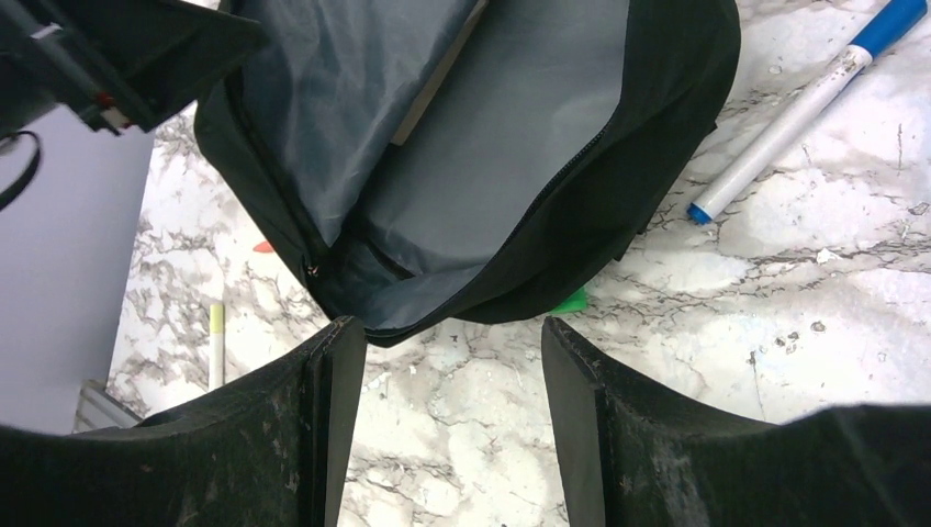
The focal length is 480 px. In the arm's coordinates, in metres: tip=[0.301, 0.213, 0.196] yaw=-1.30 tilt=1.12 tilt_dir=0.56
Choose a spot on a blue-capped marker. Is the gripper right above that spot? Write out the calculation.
Blue-capped marker: at (791, 110)
Where the gripper would land: (606, 336)
Error right in the picture ≈ 0.110 m
Error up in the picture ≈ 0.118 m
Picture right, in the arm's axes = (cos(yaw), sin(yaw)) = (cos(-1.30), sin(-1.30)) = (0.267, -0.964)
Picture up, in the arm's axes = (-sin(yaw), cos(yaw)) = (0.964, 0.267)
Move = error right · picture right + error up · picture up = 0.110 · (0.267, -0.964) + 0.118 · (0.964, 0.267) = (0.143, -0.075) m
New position = tip + move = (0.301, 0.213) + (0.143, -0.075) = (0.444, 0.138) m
Length of the move = √(0.143² + (-0.075)²) = 0.161 m
Lined up (within 0.02 m)? 0.161 ≥ 0.02, so no
